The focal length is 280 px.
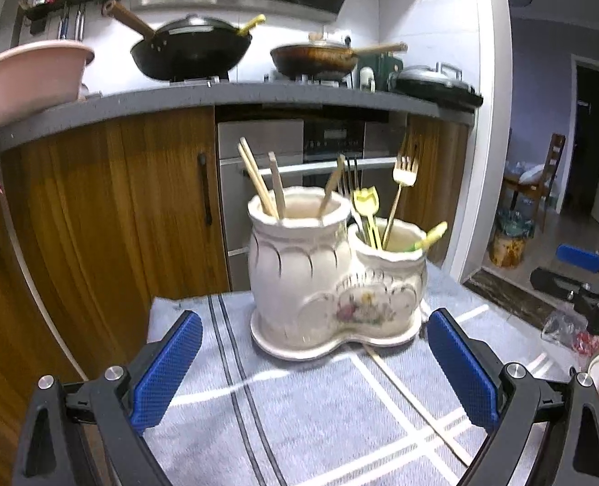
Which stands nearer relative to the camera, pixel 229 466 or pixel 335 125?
pixel 229 466

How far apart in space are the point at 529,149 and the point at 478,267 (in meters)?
2.40

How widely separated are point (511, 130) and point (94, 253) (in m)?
3.83

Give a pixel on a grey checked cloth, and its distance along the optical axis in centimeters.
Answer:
(316, 439), 19.0 centimeters

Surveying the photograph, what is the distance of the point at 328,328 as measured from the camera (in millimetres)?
251

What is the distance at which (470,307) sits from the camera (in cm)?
32.8

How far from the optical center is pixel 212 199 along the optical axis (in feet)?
1.81

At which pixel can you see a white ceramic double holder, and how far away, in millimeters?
(316, 275), 214 millimeters

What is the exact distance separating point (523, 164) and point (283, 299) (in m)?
3.58

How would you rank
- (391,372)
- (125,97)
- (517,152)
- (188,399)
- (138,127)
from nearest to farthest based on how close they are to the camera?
(188,399)
(391,372)
(125,97)
(138,127)
(517,152)

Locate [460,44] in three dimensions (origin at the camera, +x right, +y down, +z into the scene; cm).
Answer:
(68.3, -85.9, 83.6)

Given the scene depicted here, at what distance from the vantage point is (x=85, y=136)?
1.206 feet

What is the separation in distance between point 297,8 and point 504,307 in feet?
5.35

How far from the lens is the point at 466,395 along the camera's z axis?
6.8 centimetres

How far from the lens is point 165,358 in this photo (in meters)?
0.08

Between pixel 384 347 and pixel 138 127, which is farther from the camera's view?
pixel 138 127

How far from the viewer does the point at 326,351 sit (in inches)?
10.01

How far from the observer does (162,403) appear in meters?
0.07

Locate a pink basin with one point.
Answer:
(24, 79)

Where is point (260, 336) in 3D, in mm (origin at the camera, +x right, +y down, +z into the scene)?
(-40, 95, 272)
